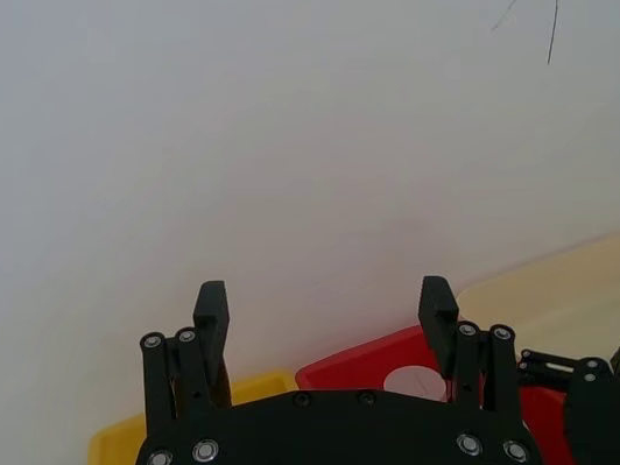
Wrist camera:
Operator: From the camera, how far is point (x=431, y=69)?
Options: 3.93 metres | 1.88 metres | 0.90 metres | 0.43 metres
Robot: 0.43 metres
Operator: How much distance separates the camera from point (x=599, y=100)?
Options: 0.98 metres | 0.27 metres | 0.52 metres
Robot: 0.52 metres
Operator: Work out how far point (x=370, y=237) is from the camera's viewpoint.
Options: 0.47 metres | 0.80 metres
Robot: 0.47 metres
